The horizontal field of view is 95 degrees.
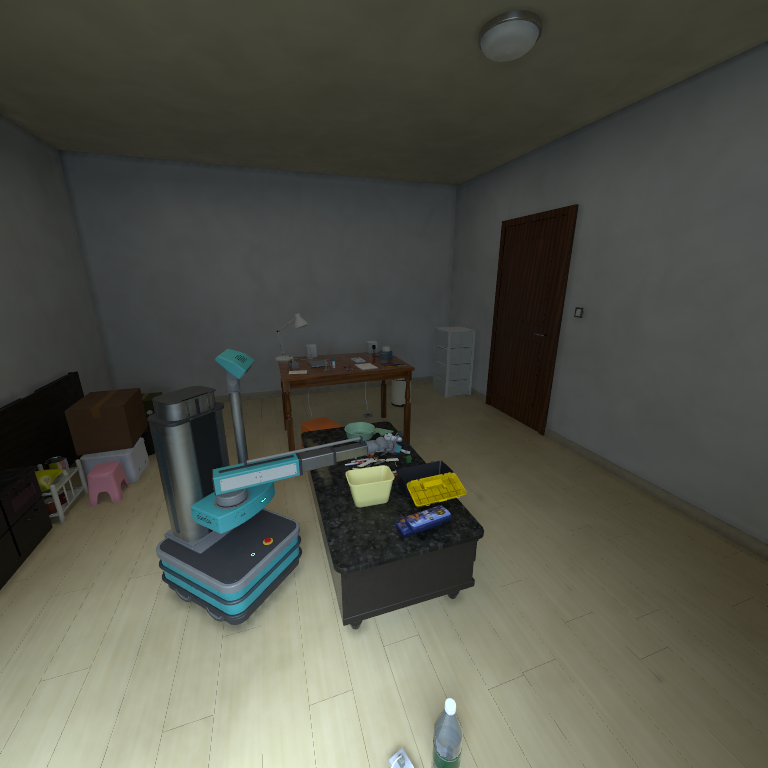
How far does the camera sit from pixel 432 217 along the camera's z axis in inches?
184.79

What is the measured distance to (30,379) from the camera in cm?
267.5

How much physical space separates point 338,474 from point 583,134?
326.7 cm

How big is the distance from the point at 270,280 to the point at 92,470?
2.68 m

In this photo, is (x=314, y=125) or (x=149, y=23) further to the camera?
(x=314, y=125)

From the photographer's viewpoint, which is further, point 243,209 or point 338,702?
point 243,209

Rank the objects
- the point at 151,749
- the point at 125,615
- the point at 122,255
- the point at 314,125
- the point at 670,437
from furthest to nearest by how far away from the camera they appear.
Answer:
1. the point at 122,255
2. the point at 314,125
3. the point at 670,437
4. the point at 125,615
5. the point at 151,749

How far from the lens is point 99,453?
2.68m

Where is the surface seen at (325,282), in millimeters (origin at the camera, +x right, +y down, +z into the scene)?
(-748, -1297, 4489)

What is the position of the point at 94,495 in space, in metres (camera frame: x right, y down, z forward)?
(-2.015, 0.776, 2.444)

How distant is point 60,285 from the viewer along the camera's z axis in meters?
3.19

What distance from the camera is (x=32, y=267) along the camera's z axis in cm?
282.6

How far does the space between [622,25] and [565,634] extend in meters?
2.88

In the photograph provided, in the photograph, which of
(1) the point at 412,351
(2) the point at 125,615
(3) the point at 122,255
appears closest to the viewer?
(2) the point at 125,615

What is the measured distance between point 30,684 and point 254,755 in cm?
98.0

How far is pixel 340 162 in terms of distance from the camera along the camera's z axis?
3736 millimetres

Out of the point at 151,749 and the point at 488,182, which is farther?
the point at 488,182

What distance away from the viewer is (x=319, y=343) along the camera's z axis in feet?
15.36

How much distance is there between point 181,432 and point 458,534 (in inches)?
52.17

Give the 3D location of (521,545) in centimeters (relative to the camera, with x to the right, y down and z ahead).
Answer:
(82.2, 96.6, 210.0)

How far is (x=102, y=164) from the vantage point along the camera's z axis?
11.480ft

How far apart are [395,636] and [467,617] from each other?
35.4cm

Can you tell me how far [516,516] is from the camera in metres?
2.35
